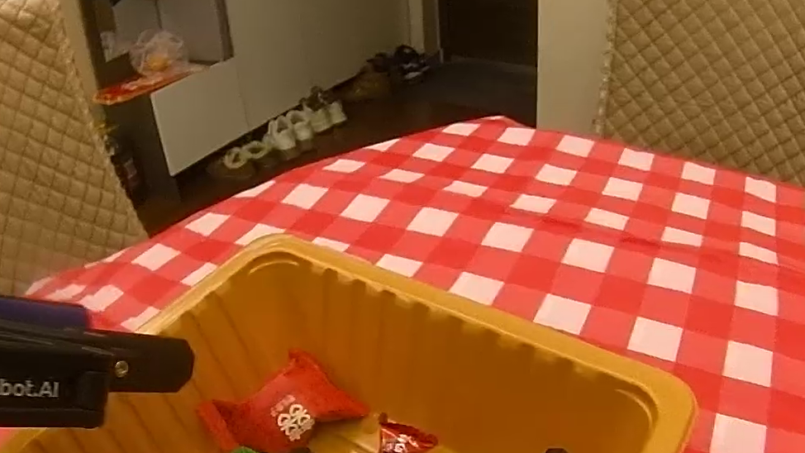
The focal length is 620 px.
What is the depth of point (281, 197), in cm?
46.4
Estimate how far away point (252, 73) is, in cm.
215.7
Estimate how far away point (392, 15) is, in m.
2.79
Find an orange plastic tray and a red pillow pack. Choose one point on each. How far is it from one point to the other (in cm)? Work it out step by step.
Orange plastic tray: at (504, 388), depth ≈ 24.3 cm
Red pillow pack: at (279, 418), depth ≈ 25.9 cm
Gap across the image ≈ 9.6 cm
Depth gap = 25.9 − 24.3 = 1.6 cm
Straight-line distance = √(gap across the image² + depth gap²) = √(9.6² + 1.6²) = 9.7 cm
